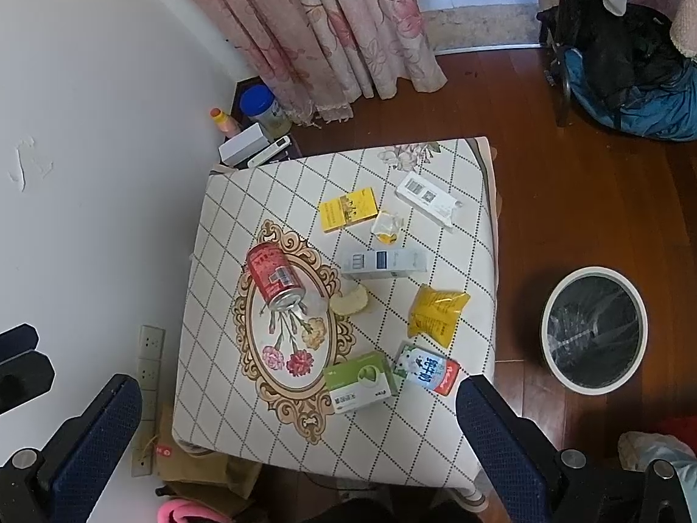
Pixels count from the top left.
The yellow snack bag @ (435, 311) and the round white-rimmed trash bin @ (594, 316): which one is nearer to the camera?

The yellow snack bag

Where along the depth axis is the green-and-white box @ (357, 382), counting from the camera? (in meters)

0.498 m

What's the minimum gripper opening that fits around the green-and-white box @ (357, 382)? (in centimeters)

9.4 cm

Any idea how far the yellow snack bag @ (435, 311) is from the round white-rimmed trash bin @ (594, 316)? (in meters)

0.556 m

